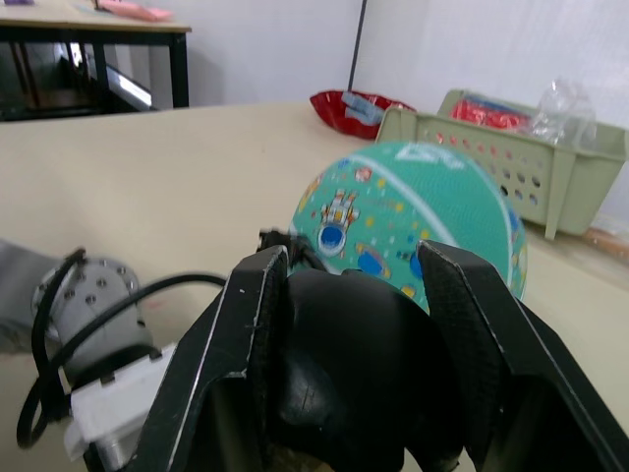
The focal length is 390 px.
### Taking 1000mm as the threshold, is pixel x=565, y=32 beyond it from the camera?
no

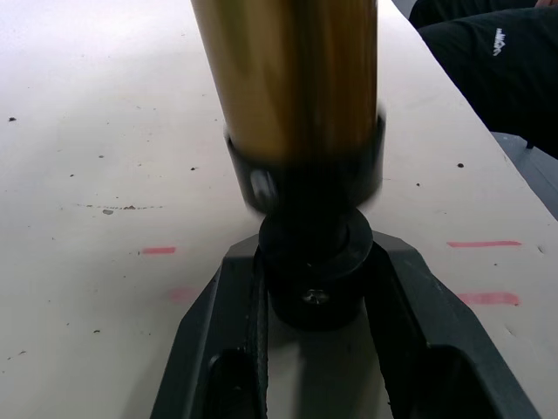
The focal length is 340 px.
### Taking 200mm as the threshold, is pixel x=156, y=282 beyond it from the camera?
no

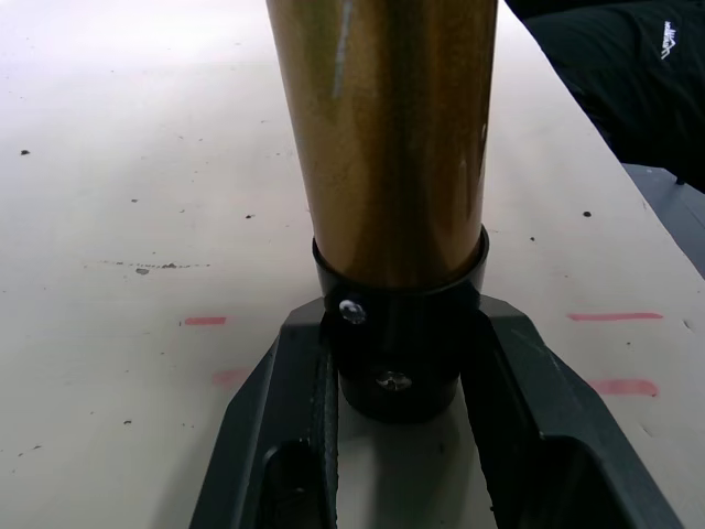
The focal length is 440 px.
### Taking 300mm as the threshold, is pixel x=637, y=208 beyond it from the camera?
no

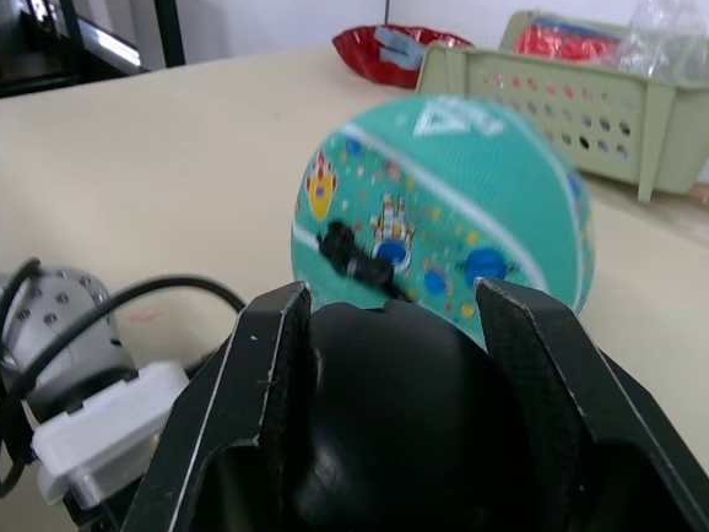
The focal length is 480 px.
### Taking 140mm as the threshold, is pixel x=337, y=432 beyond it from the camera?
no

